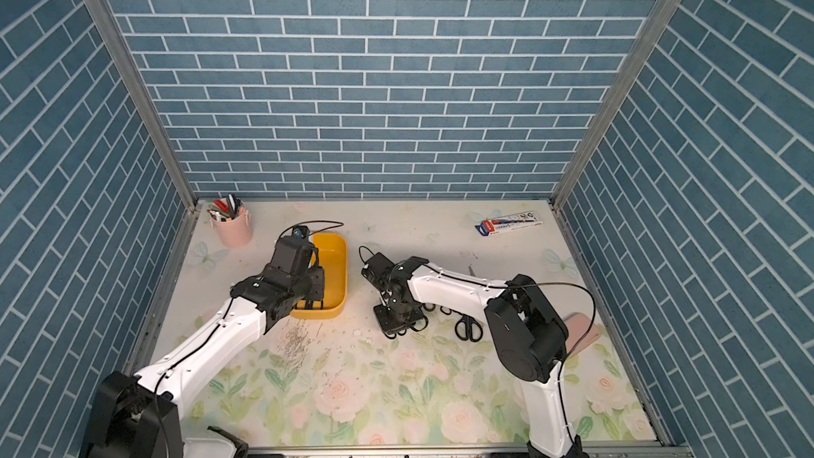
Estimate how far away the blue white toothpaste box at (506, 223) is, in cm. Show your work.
Actual span ~ 19.5 cm
Endpoints: (476, 229), (537, 217)
Apparent span = sqrt((537 - 476)**2 + (229 - 217)**2) = 62 px
Focal length ~ 390 px
Depth = focal length * actual span / apparent span = 390 * 19.5 / 62 = 122.7 cm
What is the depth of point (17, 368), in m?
0.632
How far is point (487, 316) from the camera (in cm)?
54.9
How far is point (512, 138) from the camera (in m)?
1.094
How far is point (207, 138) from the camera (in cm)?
109.0
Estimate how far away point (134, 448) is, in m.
0.409
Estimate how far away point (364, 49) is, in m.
0.900
